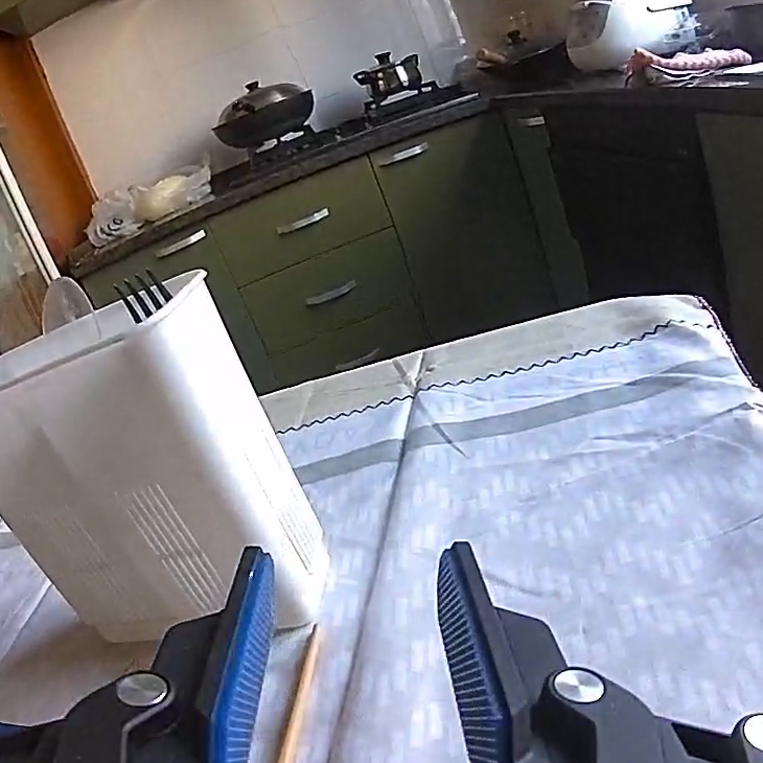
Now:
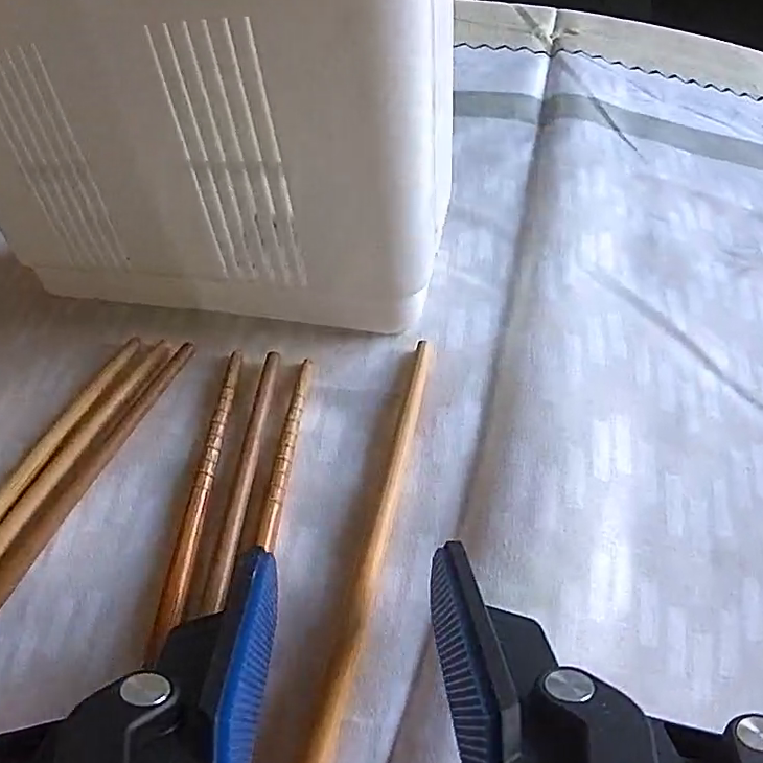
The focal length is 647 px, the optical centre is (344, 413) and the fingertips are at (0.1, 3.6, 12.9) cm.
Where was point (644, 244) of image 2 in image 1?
[458, 521]
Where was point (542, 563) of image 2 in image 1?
[380, 724]
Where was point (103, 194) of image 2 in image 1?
[122, 578]
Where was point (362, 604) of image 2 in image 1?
out of view
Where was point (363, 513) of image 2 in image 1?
[284, 724]
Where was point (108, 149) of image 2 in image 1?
[117, 554]
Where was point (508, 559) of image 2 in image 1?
[360, 726]
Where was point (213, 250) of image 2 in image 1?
[187, 599]
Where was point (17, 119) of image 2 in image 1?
[66, 542]
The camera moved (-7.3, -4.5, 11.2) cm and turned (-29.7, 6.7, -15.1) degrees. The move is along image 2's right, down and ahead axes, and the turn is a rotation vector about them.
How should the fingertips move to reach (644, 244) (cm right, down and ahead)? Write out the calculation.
In image 1: (458, 521)
Lens distortion: too large to triangulate
Depth ≈ 19.2 cm
Right of the camera ≈ 9.9 cm
Down from the camera ≈ -5.6 cm
Offset = (right, down, depth) - fingertips = (9.9, -5.6, 19.2) - (0.1, 3.6, 12.9) = (9.8, -9.2, 6.3) cm
Between the fingers? no
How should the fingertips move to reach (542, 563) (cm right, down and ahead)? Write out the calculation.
In image 1: (380, 724)
Lens distortion: significant, but it mostly cancels in the depth
Without the rotation = (380, 724) rotated by (29.7, -6.7, 15.1) degrees = (271, 360)
Shift in x = 271 - 542 = -271 px
Pixels from centre = 271 - 344 = -73 px
Depth = (focal length * move right - pixels from centre * move ahead) / shift = (647 * (-7.3) - (-73) * 11.2) / (-271) = (-4723.1 - (-817.6)) / (-271) = -3905.5 / (-271) = 14.4 cm
Right of the camera ≈ 4.7 cm
Down from the camera ≈ 3.5 cm
Offset = (right, down, depth) - fingertips = (4.7, 3.5, 14.4) - (0.1, 3.6, 12.9) = (4.6, -0.1, 1.5) cm
Between the fingers? maybe
